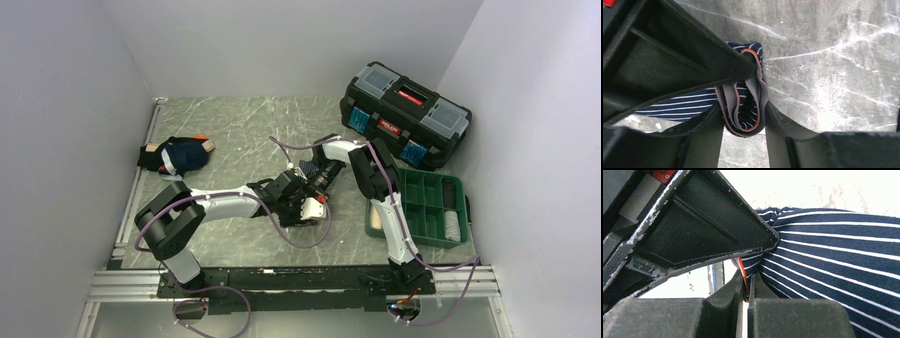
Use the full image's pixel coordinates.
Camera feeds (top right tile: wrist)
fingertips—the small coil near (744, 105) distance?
The gap is 0.006 meters.
